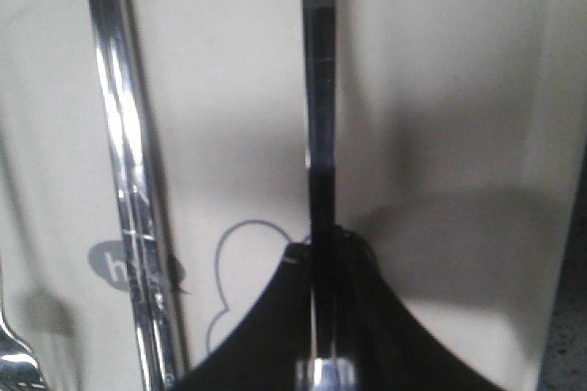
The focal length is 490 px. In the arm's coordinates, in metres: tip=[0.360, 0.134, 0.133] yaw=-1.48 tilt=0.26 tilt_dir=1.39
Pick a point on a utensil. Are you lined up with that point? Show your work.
Utensil: at (161, 355)
Where the gripper would land: (343, 246)
Gap right in the picture ≈ -0.059 m
Gap up in the picture ≈ -0.043 m
Picture right, in the arm's axes = (cos(yaw), sin(yaw)) = (cos(-1.48), sin(-1.48)) = (0.091, -0.996)
Picture up, in the arm's axes = (-sin(yaw), cos(yaw)) = (0.996, 0.091)
Move = gap right × picture right + gap up × picture up = -0.059 × (0.091, -0.996) + (-0.043) × (0.996, 0.091) = (-0.048, 0.055) m
New position = tip + move = (0.360, 0.134) + (-0.048, 0.055) = (0.312, 0.189) m
Length of the move = √((-0.048)² + 0.055²) = 0.073 m
Lined up (within 0.02 m)? 0.073 ≥ 0.02, so no
